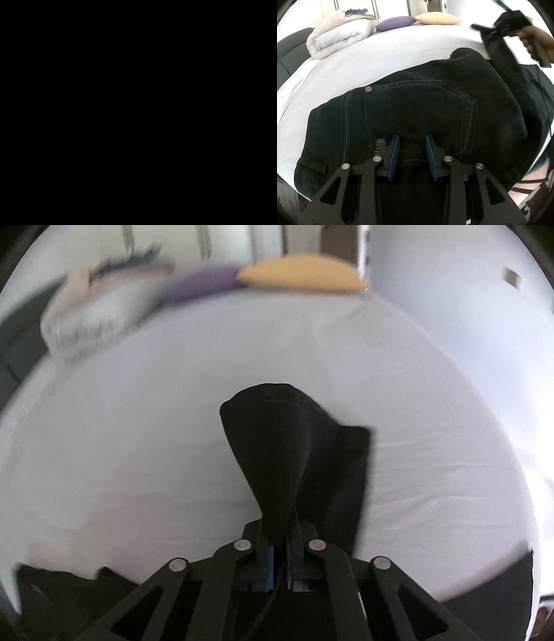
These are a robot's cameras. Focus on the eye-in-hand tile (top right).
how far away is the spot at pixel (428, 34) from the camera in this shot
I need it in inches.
19.1
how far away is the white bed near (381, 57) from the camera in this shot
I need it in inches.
13.5
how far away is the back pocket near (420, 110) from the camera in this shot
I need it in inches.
5.1
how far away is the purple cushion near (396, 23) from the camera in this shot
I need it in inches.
32.8
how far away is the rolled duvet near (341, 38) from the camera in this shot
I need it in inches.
25.3
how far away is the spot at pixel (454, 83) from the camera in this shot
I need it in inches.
5.6
